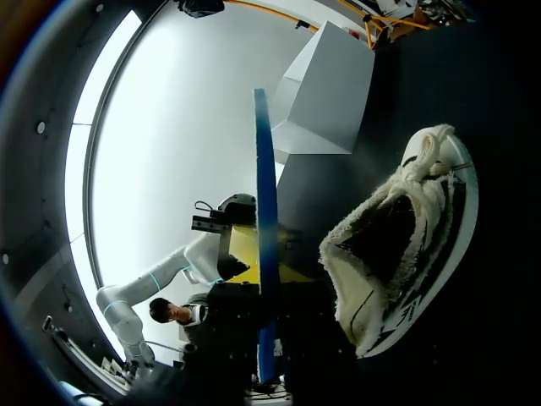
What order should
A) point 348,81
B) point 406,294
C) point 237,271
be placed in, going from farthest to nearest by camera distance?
point 348,81
point 237,271
point 406,294

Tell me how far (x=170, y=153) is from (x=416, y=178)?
1648mm

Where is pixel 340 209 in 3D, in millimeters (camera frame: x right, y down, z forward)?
(120, 13, 299)

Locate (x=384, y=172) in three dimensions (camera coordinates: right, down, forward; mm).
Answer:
(164, -44, 221)

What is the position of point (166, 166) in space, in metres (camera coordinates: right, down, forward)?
(-0.937, -0.318, 1.368)

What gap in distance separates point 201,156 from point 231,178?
1.063 ft

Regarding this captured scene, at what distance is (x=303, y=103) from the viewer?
10.40 inches

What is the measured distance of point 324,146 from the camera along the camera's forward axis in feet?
1.128

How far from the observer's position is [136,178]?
1327 millimetres

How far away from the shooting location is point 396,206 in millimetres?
112

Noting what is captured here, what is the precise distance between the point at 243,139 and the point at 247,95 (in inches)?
16.03

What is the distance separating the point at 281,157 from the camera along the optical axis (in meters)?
1.557

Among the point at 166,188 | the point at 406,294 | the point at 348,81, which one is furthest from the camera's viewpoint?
the point at 166,188

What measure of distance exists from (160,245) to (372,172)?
192.2 cm

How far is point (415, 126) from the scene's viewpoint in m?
0.170

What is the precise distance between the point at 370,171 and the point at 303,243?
216 mm

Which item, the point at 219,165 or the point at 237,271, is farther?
the point at 219,165

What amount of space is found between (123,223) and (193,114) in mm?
1343

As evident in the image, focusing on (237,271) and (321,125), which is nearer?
(237,271)

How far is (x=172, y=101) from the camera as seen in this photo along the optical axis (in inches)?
47.36

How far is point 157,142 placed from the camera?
128.5 centimetres

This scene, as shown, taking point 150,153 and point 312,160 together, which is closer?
point 312,160

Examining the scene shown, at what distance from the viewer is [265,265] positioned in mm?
77
